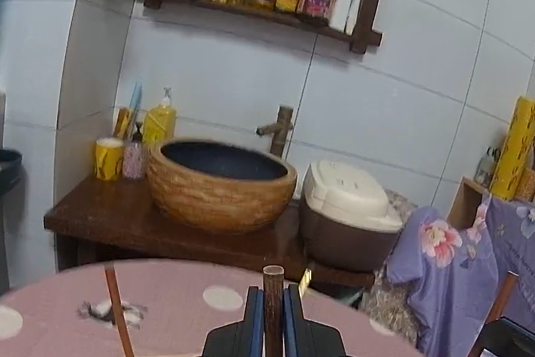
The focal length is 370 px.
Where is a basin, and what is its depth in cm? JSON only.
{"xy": [222, 184], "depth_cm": 76.4}
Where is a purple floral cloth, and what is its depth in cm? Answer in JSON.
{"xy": [462, 290], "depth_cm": 82.7}
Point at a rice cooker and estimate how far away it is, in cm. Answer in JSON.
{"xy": [347, 213], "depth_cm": 75.2}
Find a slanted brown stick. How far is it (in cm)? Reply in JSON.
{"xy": [502, 297], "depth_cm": 17.1}
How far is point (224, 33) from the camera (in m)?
1.043
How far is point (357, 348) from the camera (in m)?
0.575
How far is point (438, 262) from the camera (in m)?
0.822
